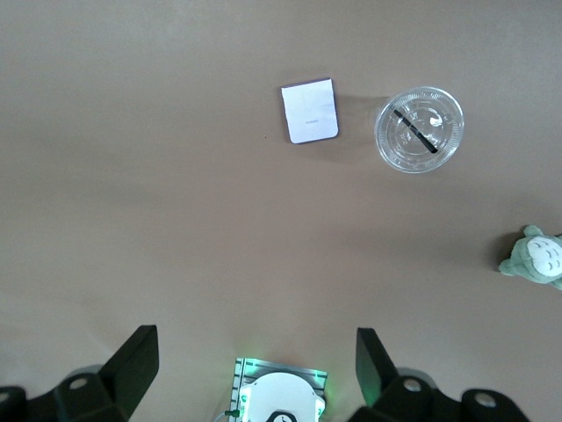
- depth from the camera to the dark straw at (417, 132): 389 millimetres
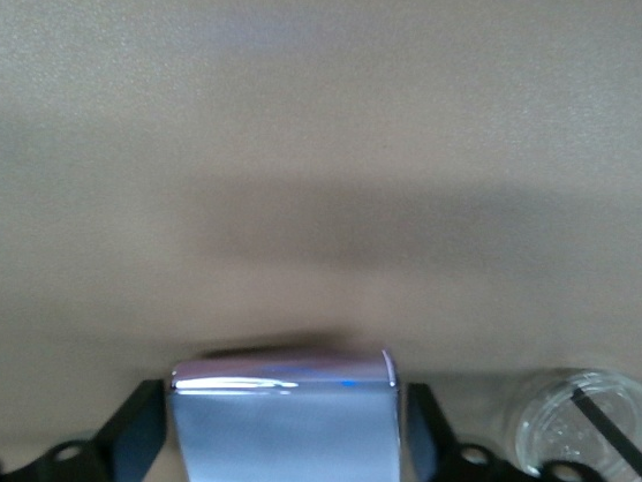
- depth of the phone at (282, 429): 143 millimetres
